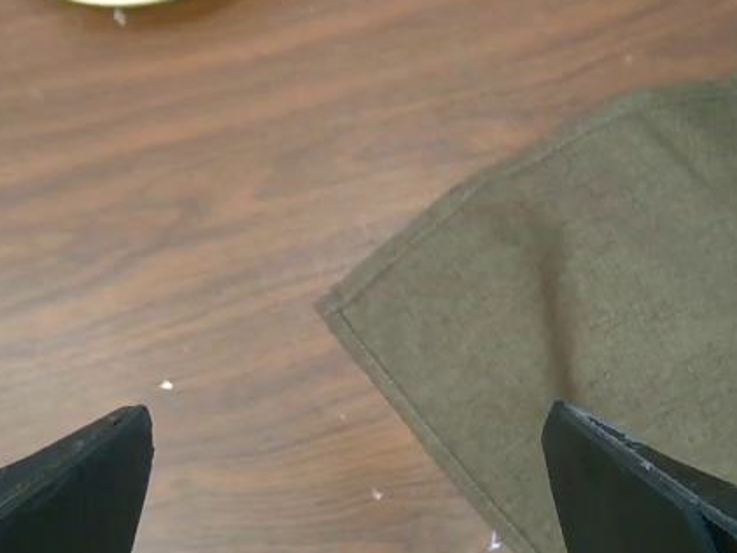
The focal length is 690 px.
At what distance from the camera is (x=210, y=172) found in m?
0.36

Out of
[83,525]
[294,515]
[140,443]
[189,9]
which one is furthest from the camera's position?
[189,9]

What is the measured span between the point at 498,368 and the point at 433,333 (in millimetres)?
37

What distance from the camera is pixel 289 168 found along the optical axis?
0.36 meters

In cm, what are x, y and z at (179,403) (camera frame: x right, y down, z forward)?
(-9.7, 6.5, 34.5)

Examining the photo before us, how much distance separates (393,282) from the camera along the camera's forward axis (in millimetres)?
351

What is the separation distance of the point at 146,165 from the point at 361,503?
8.07 inches

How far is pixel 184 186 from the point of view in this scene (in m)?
0.36

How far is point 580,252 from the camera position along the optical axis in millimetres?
350

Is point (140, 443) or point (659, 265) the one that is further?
point (659, 265)

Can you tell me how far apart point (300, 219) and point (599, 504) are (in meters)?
0.26

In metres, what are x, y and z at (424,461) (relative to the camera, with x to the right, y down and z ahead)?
(0.028, 0.093, 0.342)

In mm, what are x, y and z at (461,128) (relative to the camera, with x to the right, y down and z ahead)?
(47, -75, 359)

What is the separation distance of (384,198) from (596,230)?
0.11 m

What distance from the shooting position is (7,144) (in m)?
0.36

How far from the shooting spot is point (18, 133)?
360 mm

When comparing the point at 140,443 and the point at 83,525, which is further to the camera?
the point at 140,443

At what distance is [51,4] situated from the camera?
1.206ft

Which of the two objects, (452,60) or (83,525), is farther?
(452,60)

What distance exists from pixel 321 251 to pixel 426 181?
0.06 meters

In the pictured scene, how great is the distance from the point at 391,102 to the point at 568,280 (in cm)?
12.7

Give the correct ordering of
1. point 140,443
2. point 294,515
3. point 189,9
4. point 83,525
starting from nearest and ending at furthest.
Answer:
point 83,525 < point 140,443 < point 294,515 < point 189,9

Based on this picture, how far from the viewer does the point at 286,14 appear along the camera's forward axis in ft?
1.20
